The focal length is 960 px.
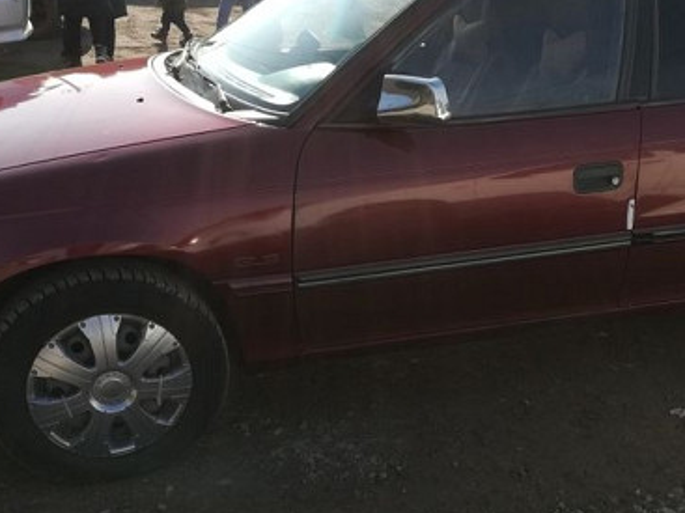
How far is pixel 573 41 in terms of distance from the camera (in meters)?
3.24

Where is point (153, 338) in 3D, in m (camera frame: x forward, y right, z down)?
(2.92, -0.56, 0.24)

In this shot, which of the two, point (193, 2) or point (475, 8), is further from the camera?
point (193, 2)

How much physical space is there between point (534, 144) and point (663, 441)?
1.16 m

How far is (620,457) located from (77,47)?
257 inches

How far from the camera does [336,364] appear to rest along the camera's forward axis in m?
3.81

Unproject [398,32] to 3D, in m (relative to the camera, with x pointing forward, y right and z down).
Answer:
(3.05, 0.18, -0.71)

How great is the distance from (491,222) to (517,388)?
85cm

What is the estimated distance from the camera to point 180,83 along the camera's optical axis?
3.54 m

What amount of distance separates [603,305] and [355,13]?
1.36m

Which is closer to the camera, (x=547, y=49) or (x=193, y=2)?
(x=547, y=49)

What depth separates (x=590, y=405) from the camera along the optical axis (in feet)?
11.6

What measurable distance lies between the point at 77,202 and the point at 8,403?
2.05 feet

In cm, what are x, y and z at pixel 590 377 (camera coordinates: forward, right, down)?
(373, 98, 48)

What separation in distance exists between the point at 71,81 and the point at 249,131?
106cm

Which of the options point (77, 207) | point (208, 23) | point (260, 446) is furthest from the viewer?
point (208, 23)

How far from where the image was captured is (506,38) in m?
3.18

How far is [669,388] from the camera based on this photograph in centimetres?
366

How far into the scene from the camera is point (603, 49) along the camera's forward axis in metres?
3.25

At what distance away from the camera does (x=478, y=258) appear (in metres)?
3.12

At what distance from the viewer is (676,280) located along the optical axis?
3.47 m

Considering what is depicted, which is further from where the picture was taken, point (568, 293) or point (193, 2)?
point (193, 2)

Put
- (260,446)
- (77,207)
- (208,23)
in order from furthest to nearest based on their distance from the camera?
(208,23) → (260,446) → (77,207)
